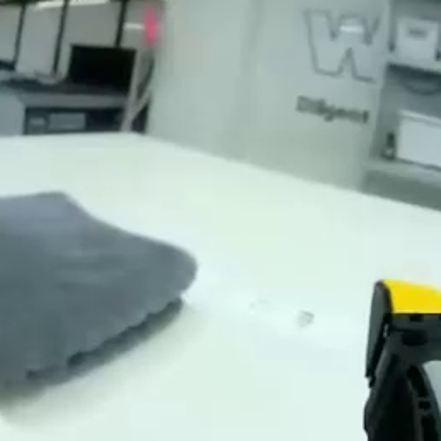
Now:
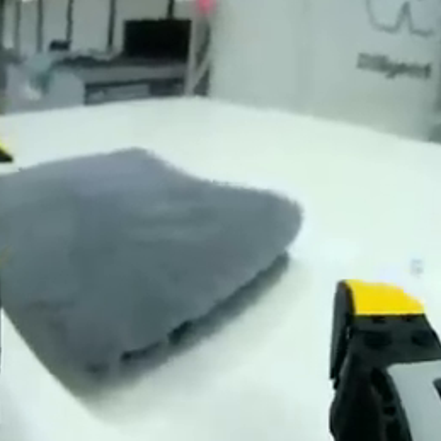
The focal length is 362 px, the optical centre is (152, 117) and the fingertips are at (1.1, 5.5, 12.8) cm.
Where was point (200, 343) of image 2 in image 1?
[92, 372]
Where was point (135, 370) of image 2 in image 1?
[39, 388]
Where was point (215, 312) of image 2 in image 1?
[106, 346]
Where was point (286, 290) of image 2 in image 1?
[175, 333]
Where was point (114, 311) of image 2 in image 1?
[26, 337]
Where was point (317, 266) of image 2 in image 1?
[213, 310]
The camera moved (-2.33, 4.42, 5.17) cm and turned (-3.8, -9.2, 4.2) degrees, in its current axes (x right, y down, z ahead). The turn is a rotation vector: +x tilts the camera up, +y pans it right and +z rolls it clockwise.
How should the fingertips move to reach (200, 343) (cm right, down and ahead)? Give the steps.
Same point in image 1: (92, 372)
Lens distortion: too large to triangulate
Depth ≈ 16.5 cm
Right of the camera ≈ 2.5 cm
Down from the camera ≈ 12.1 cm
From the fingertips = (right, down, depth) - fingertips = (2.5, 12.1, 16.5) - (1.1, 5.5, 12.8) = (1.4, 6.6, 3.7) cm
Between the fingers? no
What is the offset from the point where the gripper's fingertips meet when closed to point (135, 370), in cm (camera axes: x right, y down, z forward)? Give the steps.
Same point in image 1: (39, 388)
Lens distortion: too large to triangulate
Depth ≈ 14.4 cm
Right of the camera ≈ -0.8 cm
Down from the camera ≈ 12.3 cm
From the fingertips = (right, down, depth) - fingertips = (-0.8, 12.3, 14.4) - (1.1, 5.5, 12.8) = (-1.9, 6.8, 1.6) cm
Between the fingers? no
